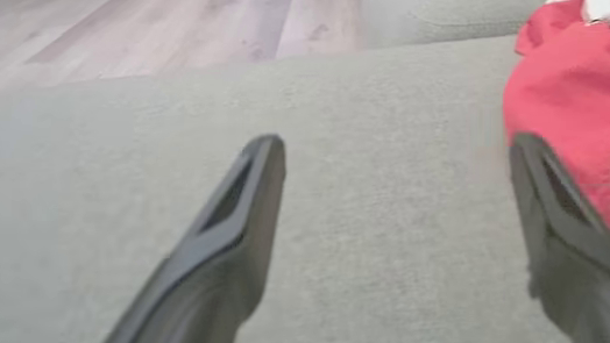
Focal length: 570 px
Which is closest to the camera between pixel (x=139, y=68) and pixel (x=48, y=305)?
Pixel (x=48, y=305).

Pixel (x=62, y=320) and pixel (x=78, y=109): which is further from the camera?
Pixel (x=78, y=109).

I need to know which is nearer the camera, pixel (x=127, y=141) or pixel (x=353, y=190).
Pixel (x=353, y=190).

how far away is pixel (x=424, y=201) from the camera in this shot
0.273 m.

